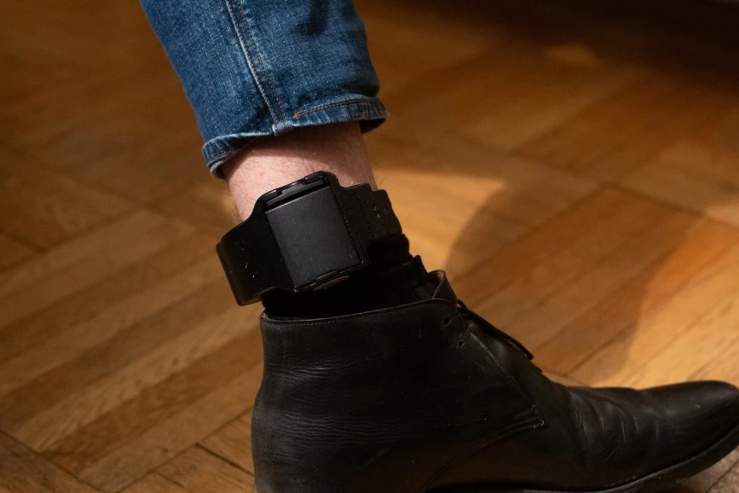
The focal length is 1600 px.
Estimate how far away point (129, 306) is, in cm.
132.7
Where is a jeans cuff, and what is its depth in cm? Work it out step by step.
Pixel: (298, 119)
Opposite edges: (204, 153), (383, 104)
Size in the image = sqrt((383 - 204)**2 + (153 - 104)**2) = 186 px
Physical size ~ 10.8 cm
Distance from the camera = focal length * physical size / size in the image = 1600 * 10.8 / 186 = 92.9 cm
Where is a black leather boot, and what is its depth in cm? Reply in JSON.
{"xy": [455, 427], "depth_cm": 98.9}
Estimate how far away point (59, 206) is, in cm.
151.0
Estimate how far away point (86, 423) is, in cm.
116.3
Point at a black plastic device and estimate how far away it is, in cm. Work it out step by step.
Pixel: (304, 237)
Opposite edges: (224, 270), (390, 202)
Size in the image = sqrt((390 - 224)**2 + (270 - 202)**2) = 179 px
Physical size ~ 10.4 cm
Distance from the camera = focal length * physical size / size in the image = 1600 * 10.4 / 179 = 93.0 cm
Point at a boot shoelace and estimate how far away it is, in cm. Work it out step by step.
Pixel: (492, 328)
Opposite edges: (458, 304), (533, 356)
Size in the image = sqrt((533 - 458)**2 + (356 - 304)**2) = 91 px
Physical size ~ 5.7 cm
Distance from the camera = focal length * physical size / size in the image = 1600 * 5.7 / 91 = 100.2 cm
